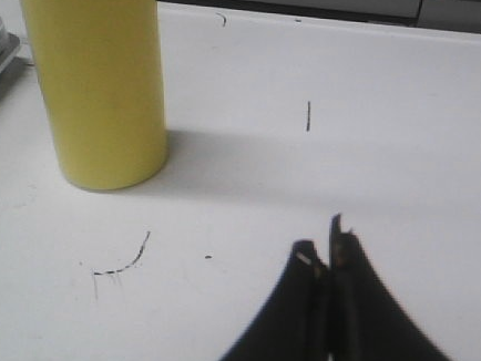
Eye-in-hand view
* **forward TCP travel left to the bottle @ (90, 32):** 15 cm
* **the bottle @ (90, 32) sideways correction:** left by 11 cm
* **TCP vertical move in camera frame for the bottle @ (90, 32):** up
